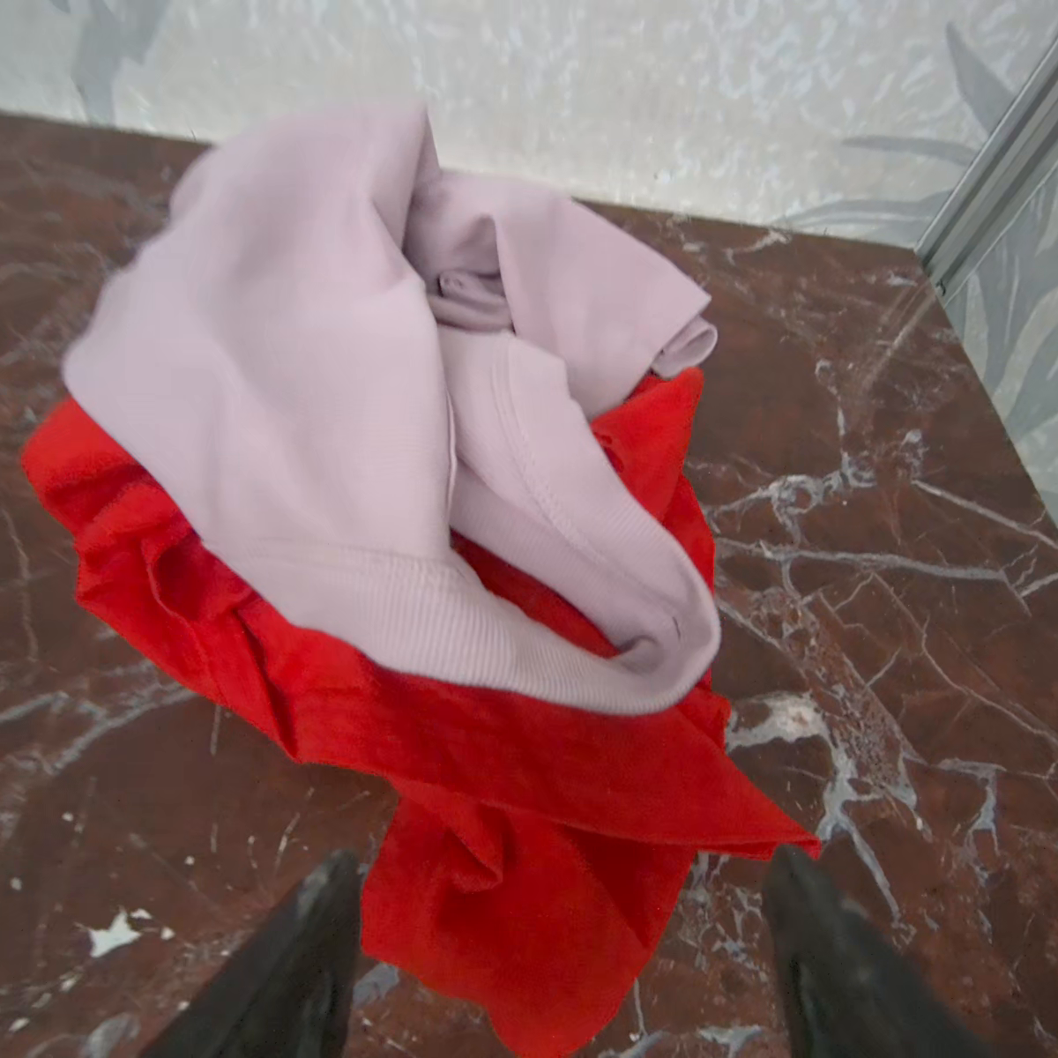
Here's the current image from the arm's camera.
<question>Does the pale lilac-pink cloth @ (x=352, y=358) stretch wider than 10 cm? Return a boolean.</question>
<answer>True</answer>
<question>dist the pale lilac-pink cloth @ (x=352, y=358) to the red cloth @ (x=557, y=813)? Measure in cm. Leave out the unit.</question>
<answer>14.2</answer>
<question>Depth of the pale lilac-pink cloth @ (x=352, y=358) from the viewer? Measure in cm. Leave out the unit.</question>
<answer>18.4</answer>
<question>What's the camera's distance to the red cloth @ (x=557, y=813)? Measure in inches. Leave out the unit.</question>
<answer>6.8</answer>
